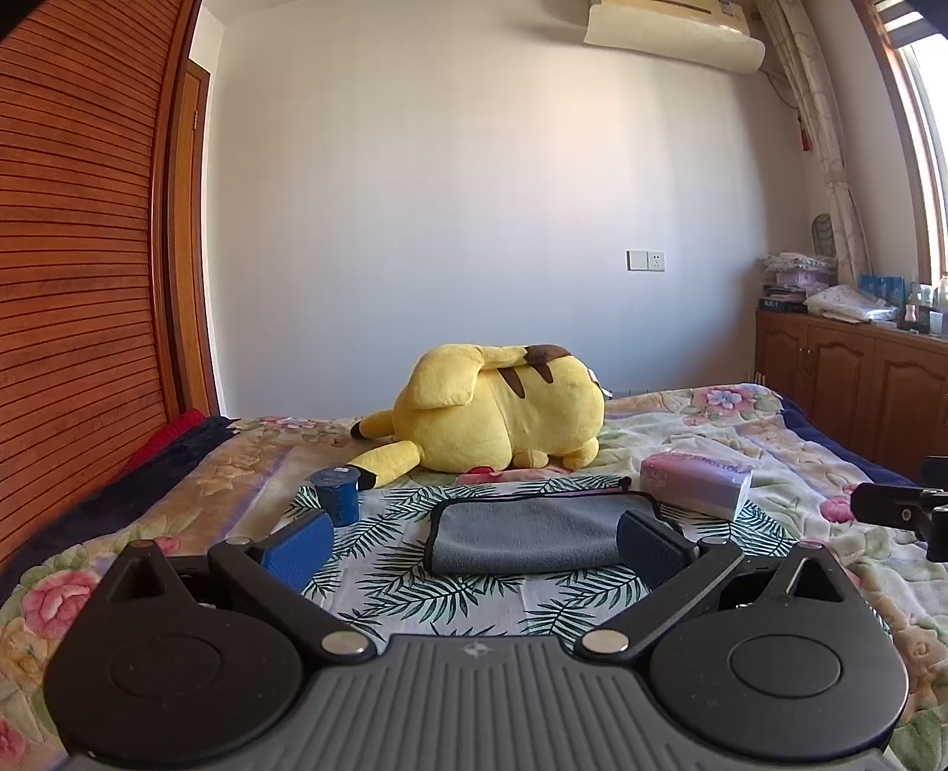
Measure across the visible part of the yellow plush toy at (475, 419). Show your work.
Actual span ≈ 21.0 cm
Edges: (469, 345), (480, 466)
Apparent span = √((480 − 469)² + (466 − 345)²) = 121 px
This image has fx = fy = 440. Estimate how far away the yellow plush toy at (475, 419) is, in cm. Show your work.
Distance = focal length × actual span / apparent span = 440 × 21.0 / 121 = 76.4 cm
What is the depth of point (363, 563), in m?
0.467
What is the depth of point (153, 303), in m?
0.709
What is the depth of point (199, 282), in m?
1.554
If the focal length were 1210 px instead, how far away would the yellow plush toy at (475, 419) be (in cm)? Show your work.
Distance = focal length × actual span / apparent span = 1210 × 21.0 / 121 = 210.0 cm
